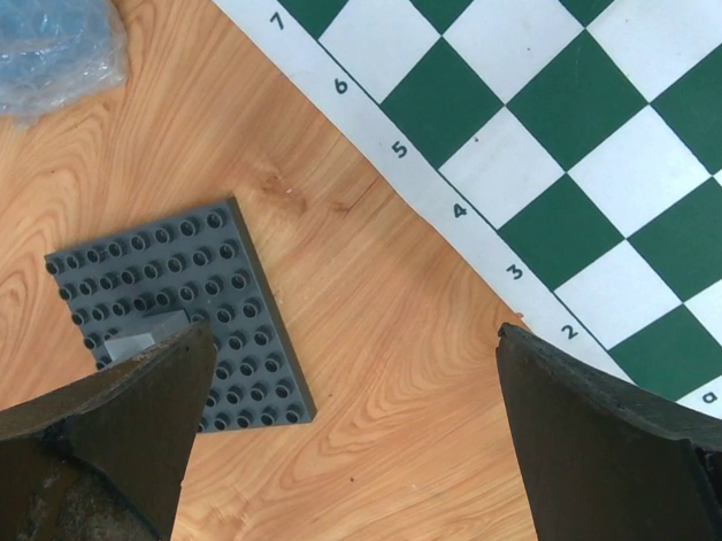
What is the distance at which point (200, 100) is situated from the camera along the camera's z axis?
233mm

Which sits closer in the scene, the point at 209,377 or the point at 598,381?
the point at 598,381

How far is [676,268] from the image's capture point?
202 mm

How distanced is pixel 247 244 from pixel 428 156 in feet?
0.32

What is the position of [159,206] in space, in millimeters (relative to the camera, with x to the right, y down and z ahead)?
(-105, -34, 259)

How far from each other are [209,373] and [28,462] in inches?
3.16

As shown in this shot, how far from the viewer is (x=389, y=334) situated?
0.25 meters

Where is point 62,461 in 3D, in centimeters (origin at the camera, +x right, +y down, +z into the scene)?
(-4.4, 2.8, 7.2)

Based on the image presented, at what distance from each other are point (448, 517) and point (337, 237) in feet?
0.57

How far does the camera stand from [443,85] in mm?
201

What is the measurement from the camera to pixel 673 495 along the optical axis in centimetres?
6.7

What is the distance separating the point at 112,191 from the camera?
26.4cm

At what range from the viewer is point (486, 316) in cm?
23.3

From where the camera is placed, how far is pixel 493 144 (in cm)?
20.4

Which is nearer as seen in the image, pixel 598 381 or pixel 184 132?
pixel 598 381

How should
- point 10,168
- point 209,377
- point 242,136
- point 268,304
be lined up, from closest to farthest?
point 209,377
point 242,136
point 268,304
point 10,168

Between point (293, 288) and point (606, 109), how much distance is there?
16.0 cm

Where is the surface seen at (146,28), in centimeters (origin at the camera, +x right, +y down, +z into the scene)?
(-9.9, -11.1, 22.7)

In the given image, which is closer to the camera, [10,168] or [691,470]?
[691,470]

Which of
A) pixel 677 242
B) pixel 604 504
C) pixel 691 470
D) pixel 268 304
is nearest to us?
pixel 691 470

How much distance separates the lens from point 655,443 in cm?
7.1

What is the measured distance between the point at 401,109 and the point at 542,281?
9.6 cm
